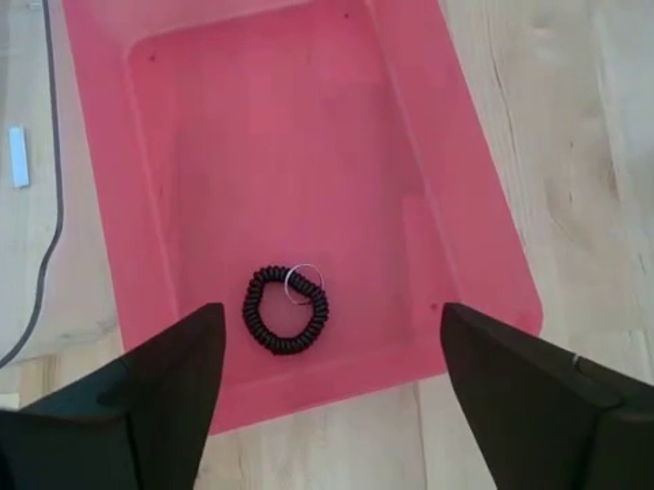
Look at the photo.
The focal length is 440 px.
distant one of pixel (594, 113), pixel (61, 260):
Pixel (594, 113)
pixel (149, 174) depth (from camera):
26.8cm
viewer distance to pixel (196, 241):
26.4cm
true distance pixel (222, 74) to pixel (149, 174):
8.2cm
measured depth of pixel (222, 74):
28.5cm
camera range to pixel (372, 432):
25.2cm
pixel (113, 387) camera depth:
6.2cm
